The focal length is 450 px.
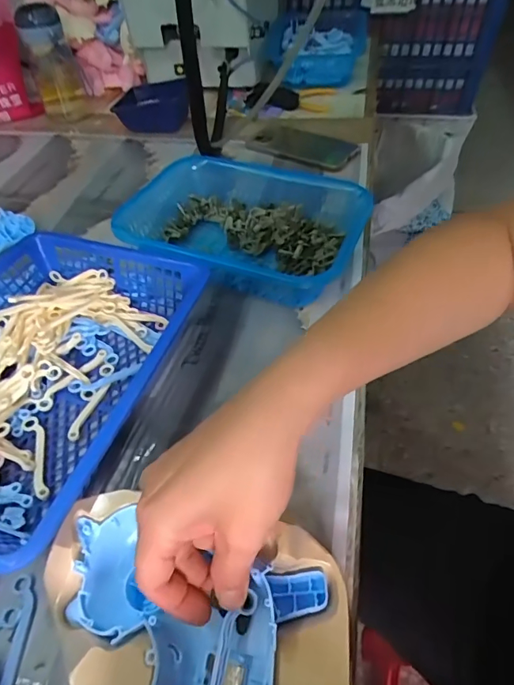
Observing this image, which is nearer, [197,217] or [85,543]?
[85,543]

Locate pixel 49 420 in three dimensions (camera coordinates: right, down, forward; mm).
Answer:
(-183, 69, 393)

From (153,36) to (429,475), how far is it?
107.1 cm

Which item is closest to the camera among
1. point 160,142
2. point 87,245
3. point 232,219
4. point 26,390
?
point 26,390

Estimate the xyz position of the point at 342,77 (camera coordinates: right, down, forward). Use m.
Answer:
(0.155, -0.478, 0.816)

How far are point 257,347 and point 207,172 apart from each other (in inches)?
9.72

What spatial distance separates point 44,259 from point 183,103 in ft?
1.233

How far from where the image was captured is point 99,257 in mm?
458

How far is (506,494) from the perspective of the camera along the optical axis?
1029 mm

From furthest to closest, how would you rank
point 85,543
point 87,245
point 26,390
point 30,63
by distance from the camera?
1. point 30,63
2. point 87,245
3. point 26,390
4. point 85,543

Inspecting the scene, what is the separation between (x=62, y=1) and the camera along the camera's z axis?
0.840 metres

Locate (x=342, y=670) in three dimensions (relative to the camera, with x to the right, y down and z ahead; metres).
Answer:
(0.046, 0.179, 0.244)

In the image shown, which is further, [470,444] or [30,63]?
[470,444]

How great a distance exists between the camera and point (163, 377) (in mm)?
418

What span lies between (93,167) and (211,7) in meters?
0.313

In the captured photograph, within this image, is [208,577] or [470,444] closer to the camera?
[208,577]

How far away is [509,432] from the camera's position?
3.713ft

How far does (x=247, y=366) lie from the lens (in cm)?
43.3

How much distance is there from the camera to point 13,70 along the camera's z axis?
77.5 cm

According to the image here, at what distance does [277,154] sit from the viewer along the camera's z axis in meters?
0.678

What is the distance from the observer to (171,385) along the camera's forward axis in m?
0.415

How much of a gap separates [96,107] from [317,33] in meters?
0.449

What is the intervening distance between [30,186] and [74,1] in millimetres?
407
